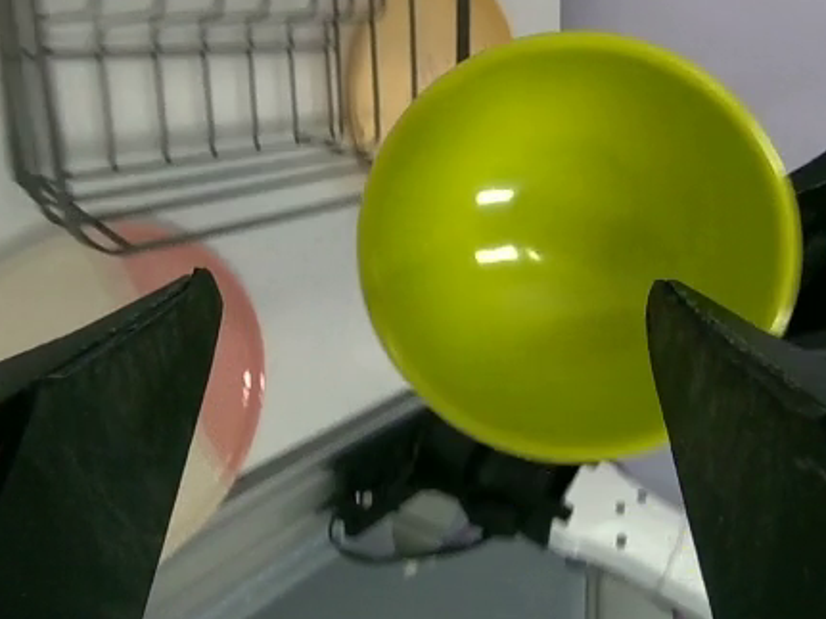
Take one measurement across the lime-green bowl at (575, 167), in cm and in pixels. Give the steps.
Actual size ≈ 11.0 cm
Edges: (415, 388), (726, 93)
Size in the image = √((726 − 415)² + (388 − 93)²) = 429 px
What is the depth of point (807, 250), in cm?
26.3
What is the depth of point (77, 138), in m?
0.39
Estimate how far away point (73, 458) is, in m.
0.10
